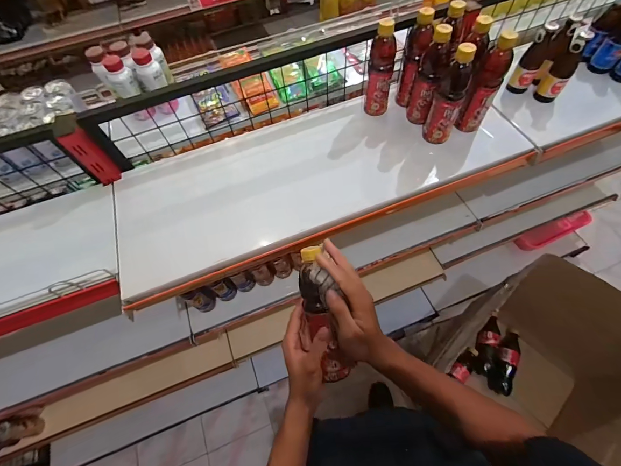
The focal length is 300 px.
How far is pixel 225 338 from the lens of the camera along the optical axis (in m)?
1.10

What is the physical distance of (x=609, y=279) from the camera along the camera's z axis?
4.821 ft

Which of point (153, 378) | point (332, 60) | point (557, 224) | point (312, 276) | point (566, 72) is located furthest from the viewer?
point (557, 224)

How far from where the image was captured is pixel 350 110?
729 mm

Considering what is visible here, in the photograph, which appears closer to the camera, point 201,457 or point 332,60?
point 332,60

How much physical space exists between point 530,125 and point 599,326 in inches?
20.54

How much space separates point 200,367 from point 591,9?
158.5 cm

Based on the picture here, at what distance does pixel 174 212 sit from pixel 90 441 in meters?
1.25

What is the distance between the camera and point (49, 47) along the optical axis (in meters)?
1.59

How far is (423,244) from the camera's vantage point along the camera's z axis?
0.91 meters

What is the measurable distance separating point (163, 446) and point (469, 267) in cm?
167.6

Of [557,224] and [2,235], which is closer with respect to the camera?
[2,235]

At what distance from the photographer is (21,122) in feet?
2.09

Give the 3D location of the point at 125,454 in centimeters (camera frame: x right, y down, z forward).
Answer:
(-80.3, 96.1, 130.0)

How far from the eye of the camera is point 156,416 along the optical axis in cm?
132.7

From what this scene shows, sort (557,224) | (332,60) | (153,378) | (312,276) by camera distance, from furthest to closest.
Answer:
1. (557,224)
2. (153,378)
3. (332,60)
4. (312,276)

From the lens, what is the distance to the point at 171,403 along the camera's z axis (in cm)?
134.5

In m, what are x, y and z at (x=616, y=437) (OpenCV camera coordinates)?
(0.666, 0.445, 0.650)

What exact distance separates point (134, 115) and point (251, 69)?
0.35 m

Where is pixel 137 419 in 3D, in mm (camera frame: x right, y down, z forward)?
(-758, 819, 1312)

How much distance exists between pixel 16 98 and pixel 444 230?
114.8 cm

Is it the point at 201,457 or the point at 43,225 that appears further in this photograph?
the point at 201,457

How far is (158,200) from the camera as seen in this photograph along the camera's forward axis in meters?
0.67
